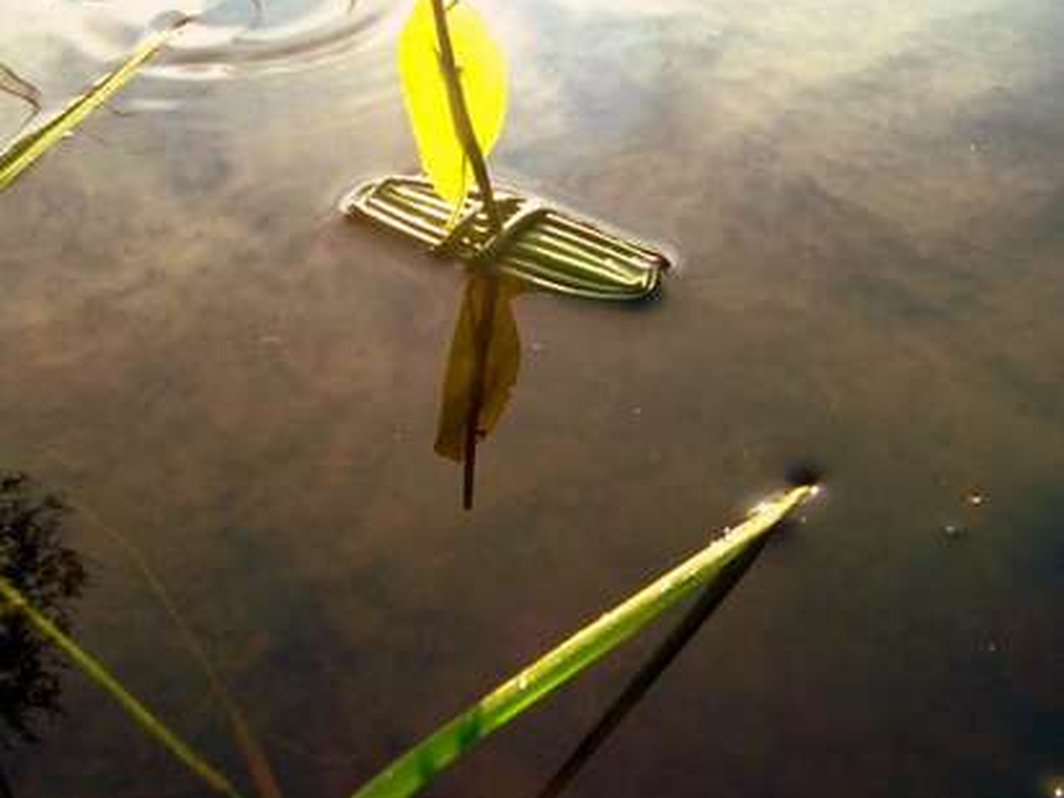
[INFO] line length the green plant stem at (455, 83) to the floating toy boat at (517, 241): 0.12 m
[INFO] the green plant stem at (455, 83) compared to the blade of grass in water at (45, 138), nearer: the green plant stem
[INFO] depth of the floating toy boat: 0.81 m
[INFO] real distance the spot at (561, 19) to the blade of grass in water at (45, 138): 0.31 m
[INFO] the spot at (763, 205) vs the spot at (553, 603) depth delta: 0.16 m
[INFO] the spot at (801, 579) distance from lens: 0.66 m
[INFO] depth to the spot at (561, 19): 0.98 m
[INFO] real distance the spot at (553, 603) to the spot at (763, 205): 0.26 m
